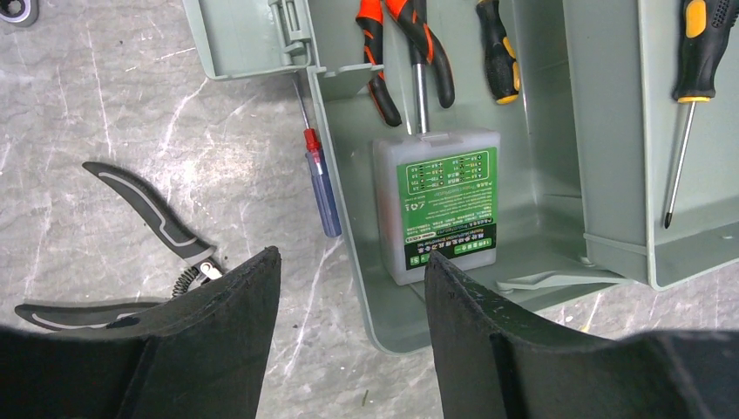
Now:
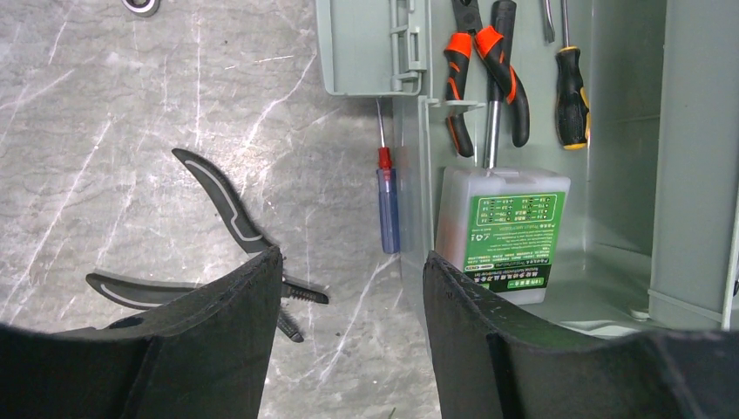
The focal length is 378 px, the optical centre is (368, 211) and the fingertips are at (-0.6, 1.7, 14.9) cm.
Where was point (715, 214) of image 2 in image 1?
[627, 146]
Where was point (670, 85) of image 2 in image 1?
[568, 17]
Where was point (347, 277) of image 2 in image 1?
[295, 267]
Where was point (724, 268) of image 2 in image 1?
[642, 200]
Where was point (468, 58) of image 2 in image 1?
[380, 22]
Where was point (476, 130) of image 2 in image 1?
[404, 97]
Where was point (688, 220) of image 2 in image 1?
[606, 157]
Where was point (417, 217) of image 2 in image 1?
[334, 195]
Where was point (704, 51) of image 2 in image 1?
out of view
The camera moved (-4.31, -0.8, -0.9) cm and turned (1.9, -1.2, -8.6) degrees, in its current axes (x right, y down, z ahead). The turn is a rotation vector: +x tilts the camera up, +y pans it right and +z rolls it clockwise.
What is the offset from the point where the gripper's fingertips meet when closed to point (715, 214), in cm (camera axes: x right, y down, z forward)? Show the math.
Match in image 1: (627, 146)
Lens distortion: small
With the camera's turn undone = (627, 146) rotated by (-1.9, 1.2, 8.6) degrees = (644, 198)
Shift in x = 644 - 715 = -71 px
Pixels from centre = 644 - 368 = 276 px
Depth = (focal length × move right - pixels from centre × move ahead) / shift = (378 × (-4.31) - 276 × (-0.9)) / (-71) = (-1629.18 - (-248.4)) / (-71) = -1380.78 / (-71) = 19.4 cm
Right of the camera ≈ 18.1 cm
Down from the camera ≈ 0.1 cm
From the fingertips = (right, down, depth) - fingertips = (18.1, 0.1, 19.4) - (-0.6, 1.7, 14.9) = (18.7, -1.6, 4.5) cm
If I closed now, would that point be between the fingertips? no
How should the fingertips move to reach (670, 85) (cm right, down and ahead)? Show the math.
Match in image 1: (568, 17)
Lens distortion: small
With the camera's turn undone = (568, 17) rotated by (-1.9, 1.2, 8.6) degrees = (601, 63)
Shift in x = 601 - 670 = -69 px
Pixels from centre = 601 - 368 = 233 px
Depth = (focal length × move right - pixels from centre × move ahead) / shift = (378 × (-4.31) - 233 × (-0.9)) / (-69) = (-1629.18 - (-209.7)) / (-69) = -1419.48 / (-69) = 20.6 cm
Right of the camera ≈ 16.7 cm
Down from the camera ≈ -7.0 cm
From the fingertips = (right, down, depth) - fingertips = (16.7, -7.0, 20.6) - (-0.6, 1.7, 14.9) = (17.3, -8.7, 5.7) cm
If I closed now, would that point be between the fingertips? no
